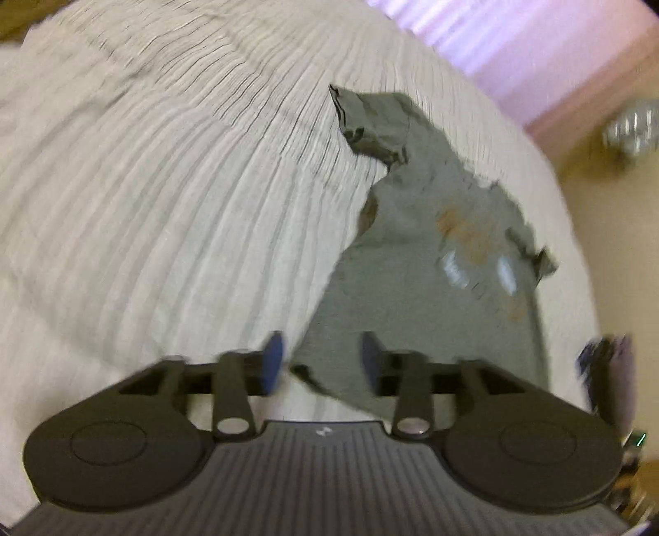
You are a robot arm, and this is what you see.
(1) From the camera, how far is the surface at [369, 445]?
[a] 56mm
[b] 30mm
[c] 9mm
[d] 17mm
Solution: [a] 56mm
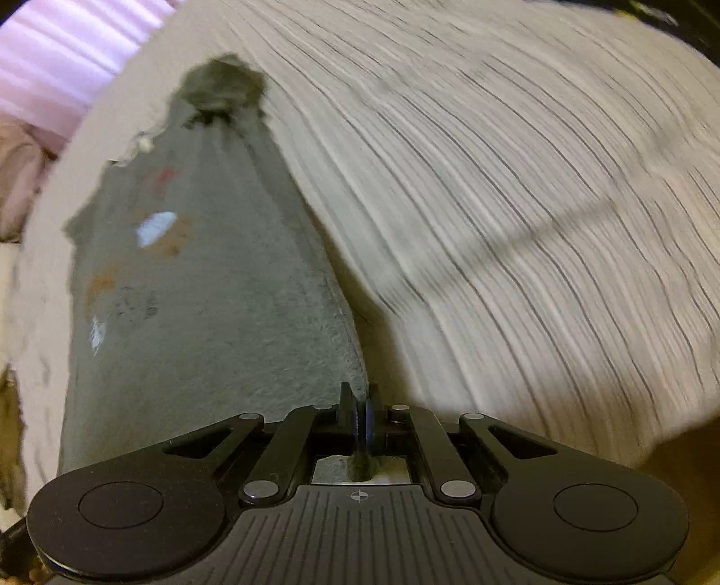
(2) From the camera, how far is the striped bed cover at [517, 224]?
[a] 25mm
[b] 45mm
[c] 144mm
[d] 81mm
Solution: [c] 144mm
